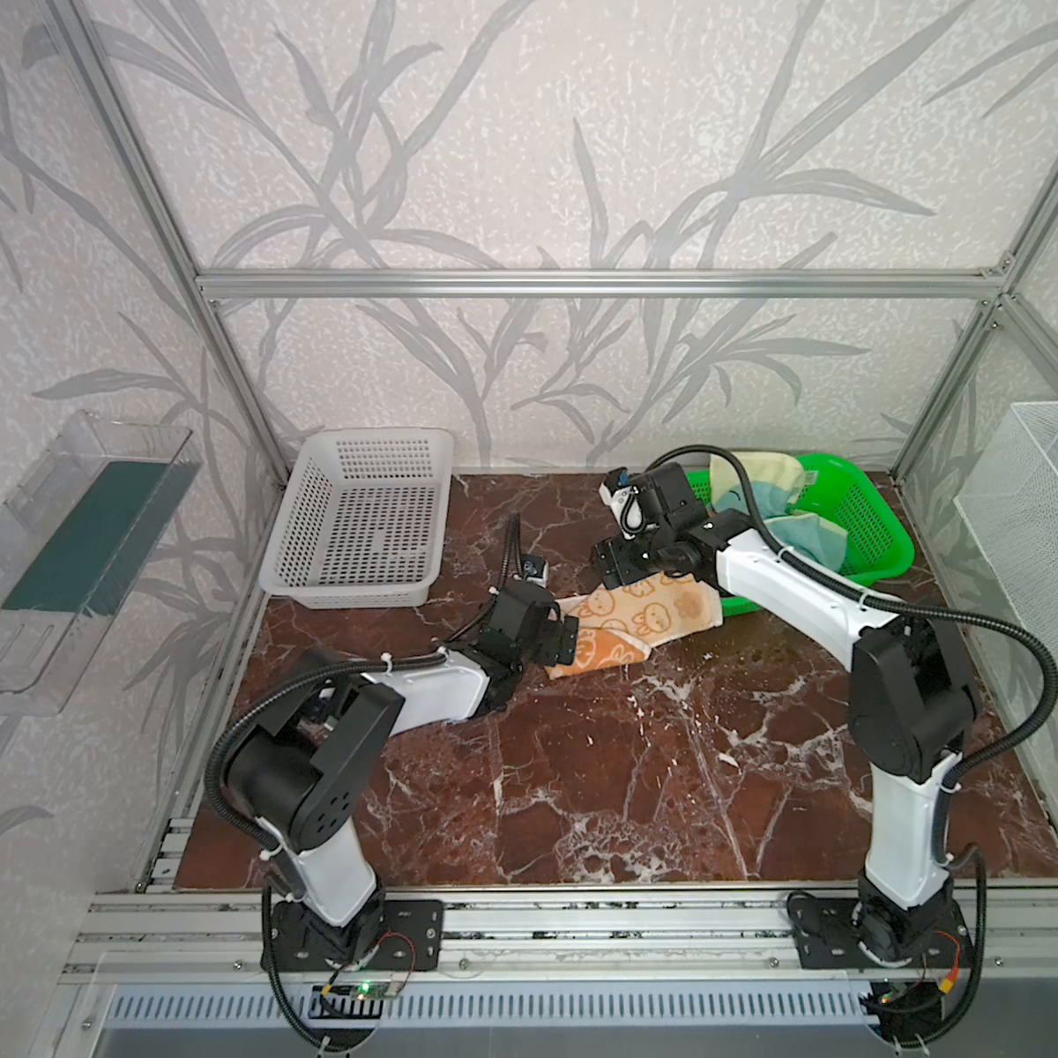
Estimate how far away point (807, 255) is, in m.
0.964
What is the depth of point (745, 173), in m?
0.871
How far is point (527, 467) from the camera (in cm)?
126.9
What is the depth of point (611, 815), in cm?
84.1
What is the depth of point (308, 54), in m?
0.764
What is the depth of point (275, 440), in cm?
119.3
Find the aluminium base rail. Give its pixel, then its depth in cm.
(1056, 961), 74.6 cm
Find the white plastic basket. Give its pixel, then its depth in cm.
(363, 525), 115.6 cm
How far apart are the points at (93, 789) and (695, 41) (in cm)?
114.3
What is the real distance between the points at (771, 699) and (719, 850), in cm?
22.9
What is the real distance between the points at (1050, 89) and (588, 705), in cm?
98.4
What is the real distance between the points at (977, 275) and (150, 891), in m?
1.405
